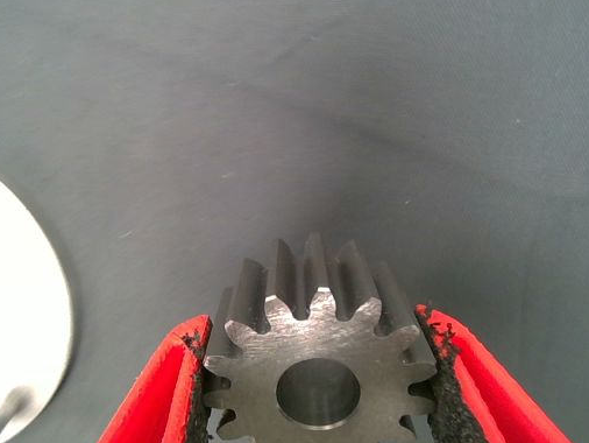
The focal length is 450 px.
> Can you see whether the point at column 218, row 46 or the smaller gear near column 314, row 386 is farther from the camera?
point at column 218, row 46
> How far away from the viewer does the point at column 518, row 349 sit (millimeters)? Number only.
197
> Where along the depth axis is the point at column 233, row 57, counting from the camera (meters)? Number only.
0.147
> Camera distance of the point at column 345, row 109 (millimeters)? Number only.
157
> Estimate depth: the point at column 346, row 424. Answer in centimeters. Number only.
8.3
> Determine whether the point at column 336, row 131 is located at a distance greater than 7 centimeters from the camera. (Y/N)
Y.
